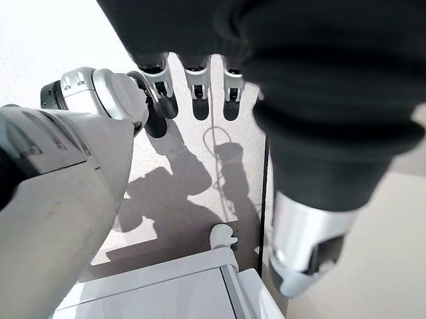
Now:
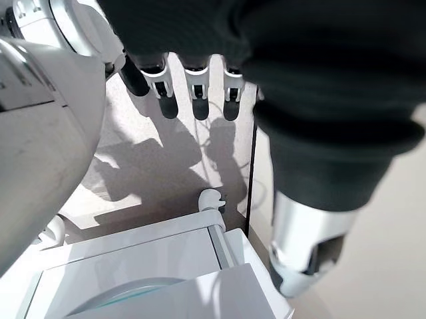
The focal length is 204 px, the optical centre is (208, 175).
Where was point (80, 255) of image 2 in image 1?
[91, 295]
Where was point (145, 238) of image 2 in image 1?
[156, 278]
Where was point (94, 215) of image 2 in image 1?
[106, 251]
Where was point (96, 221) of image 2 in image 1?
[108, 257]
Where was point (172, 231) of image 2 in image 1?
[184, 271]
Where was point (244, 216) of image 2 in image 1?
[257, 254]
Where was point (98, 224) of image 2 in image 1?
[109, 260]
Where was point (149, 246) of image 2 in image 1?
[160, 288]
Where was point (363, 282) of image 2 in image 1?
out of view
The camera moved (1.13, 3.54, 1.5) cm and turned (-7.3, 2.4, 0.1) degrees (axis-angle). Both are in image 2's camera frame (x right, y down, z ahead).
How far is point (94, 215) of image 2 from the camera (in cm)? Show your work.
Same point in image 1: (106, 251)
Lens distortion: small
With the camera's turn undone = (106, 251) rotated by (7.3, -2.4, -0.1) degrees = (99, 224)
Disparity in y = 224 - 215 = 9 px, too small to triangulate
Depth ~ 78.1 cm
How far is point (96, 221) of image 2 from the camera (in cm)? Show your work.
Same point in image 1: (108, 257)
Lens distortion: small
With the camera's turn undone = (108, 257) rotated by (7.3, -2.4, -0.1) degrees = (102, 230)
Disparity in y = 230 - 221 = 9 px, too small to triangulate
Depth ~ 79.2 cm
